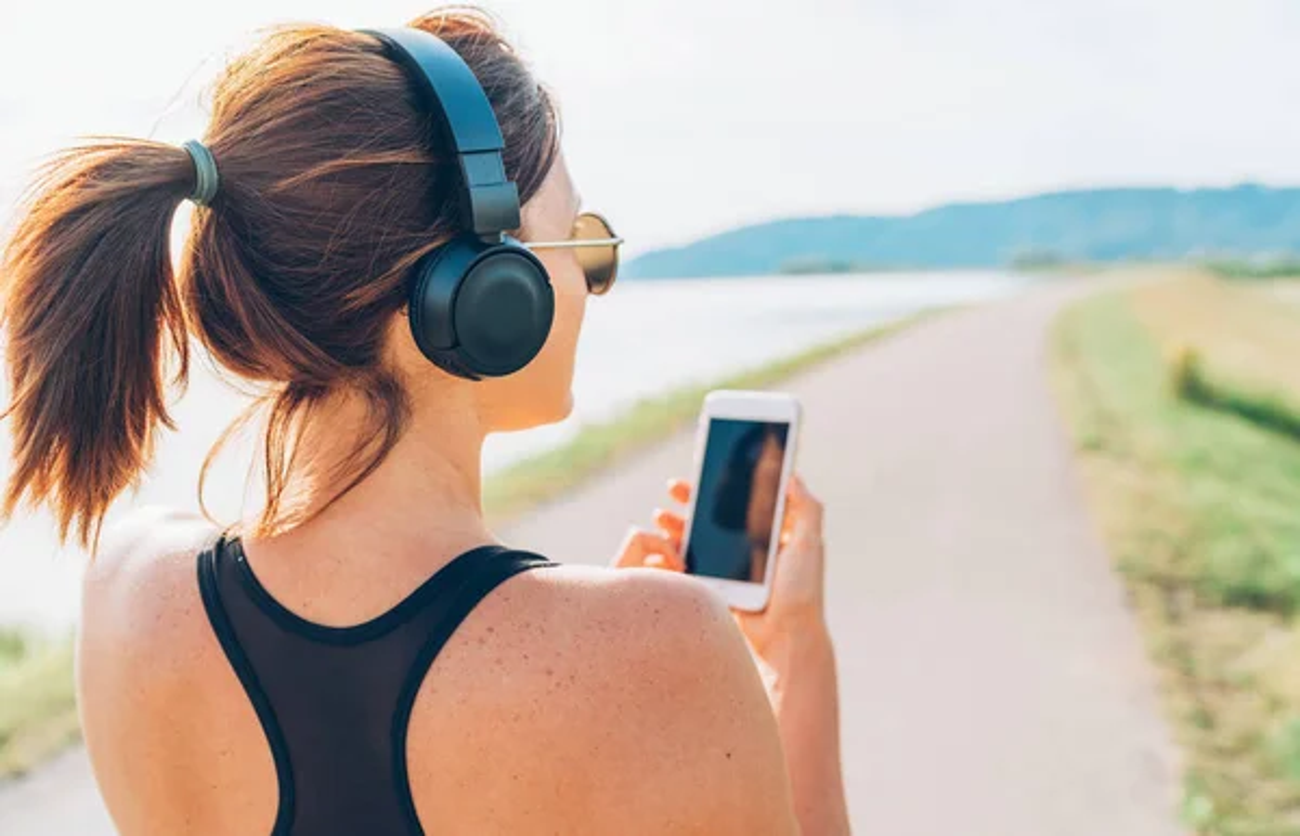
Length of the black headphones (longest side)?
Answer:
0.168 m
Say how far the headphone ear cup at pixel (479,308) is from the black headphones at pixel (479,263).
Answer:
0.025 m
For my lab report, what is the width of the headphone ear cup at pixel (479,308)?
Answer:
0.071 m
What is the length of the smartphone at its widest or tallest, whichever is longer?
Answer:
0.143 m
depth check: the headphone headband vs the sunglasses, which is farther
Answer:
the sunglasses
width of the smartphone?
Answer:
0.062 m
What would you say the width of the headphone headband is?
Answer:
0.026 m
